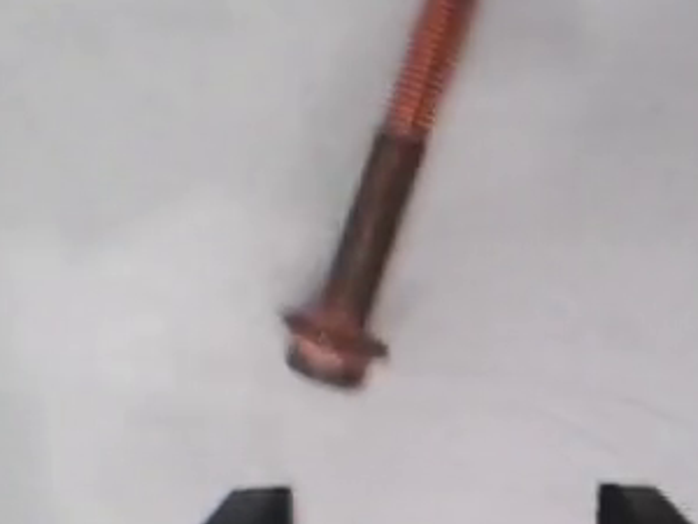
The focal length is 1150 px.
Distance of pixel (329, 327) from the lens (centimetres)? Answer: 22.2 cm
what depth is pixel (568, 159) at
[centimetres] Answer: 22.0 cm
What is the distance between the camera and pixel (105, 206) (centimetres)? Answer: 22.1 cm
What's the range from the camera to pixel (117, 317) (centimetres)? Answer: 22.5 cm
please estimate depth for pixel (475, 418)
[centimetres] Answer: 22.8 cm
